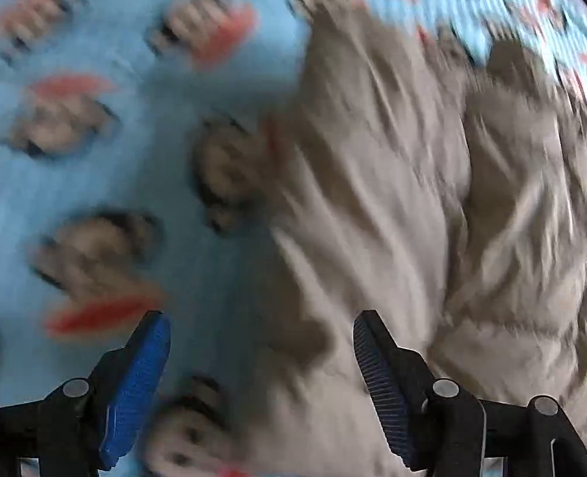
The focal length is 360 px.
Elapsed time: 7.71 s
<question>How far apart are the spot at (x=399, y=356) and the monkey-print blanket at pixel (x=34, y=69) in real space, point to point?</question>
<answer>Around 29.0 centimeters.</answer>
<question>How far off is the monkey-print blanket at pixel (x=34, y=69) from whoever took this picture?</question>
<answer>Around 19.7 centimeters.</answer>
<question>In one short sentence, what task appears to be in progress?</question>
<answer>The gripper appears to be handling or approaching a piece of crumpled fabric.</answer>
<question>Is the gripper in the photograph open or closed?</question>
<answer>Open</answer>
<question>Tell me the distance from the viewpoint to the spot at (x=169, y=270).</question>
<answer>Estimated at 19.8 centimeters.</answer>
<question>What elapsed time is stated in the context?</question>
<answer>7.71 s</answer>
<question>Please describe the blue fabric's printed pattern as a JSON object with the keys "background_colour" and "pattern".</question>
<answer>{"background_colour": "blue", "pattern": "repeated cartoon animal figures with red details"}</answer>
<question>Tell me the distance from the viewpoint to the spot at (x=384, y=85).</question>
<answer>That's 19.6 centimeters.</answer>
